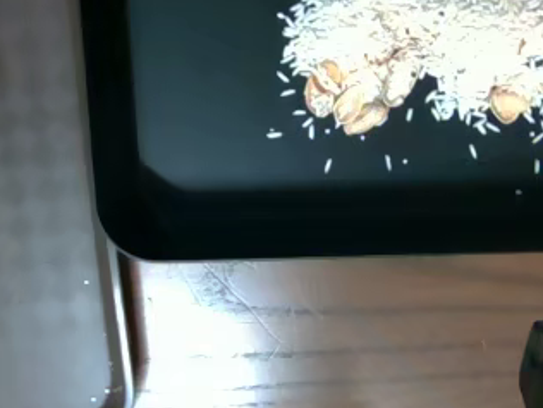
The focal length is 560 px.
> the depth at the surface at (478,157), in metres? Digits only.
0.264
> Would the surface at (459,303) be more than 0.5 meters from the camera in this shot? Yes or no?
no
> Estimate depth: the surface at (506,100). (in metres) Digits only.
0.256
